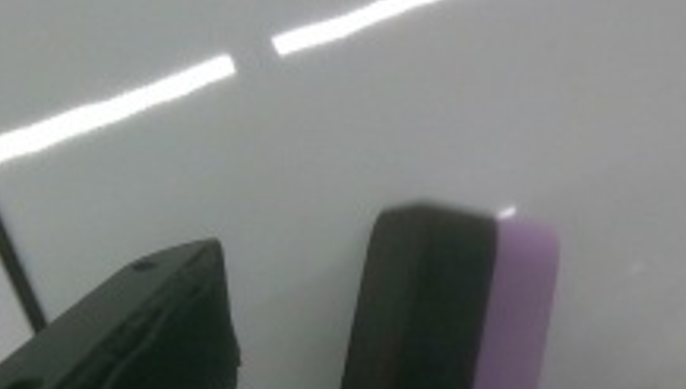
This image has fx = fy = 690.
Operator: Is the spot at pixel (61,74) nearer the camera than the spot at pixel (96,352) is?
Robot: no
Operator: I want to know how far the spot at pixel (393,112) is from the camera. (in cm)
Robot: roughly 17.3 centimetres
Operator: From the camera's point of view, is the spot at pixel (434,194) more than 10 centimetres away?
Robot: yes
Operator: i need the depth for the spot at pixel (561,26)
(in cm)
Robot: roughly 18.2 centimetres
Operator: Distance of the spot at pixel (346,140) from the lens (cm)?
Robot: roughly 17.1 centimetres
